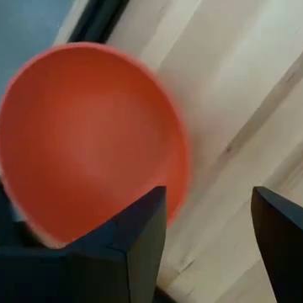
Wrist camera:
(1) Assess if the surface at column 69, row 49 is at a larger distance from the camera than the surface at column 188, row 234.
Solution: no
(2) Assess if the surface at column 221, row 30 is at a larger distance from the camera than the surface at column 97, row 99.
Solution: no
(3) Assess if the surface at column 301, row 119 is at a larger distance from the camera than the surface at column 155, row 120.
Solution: no
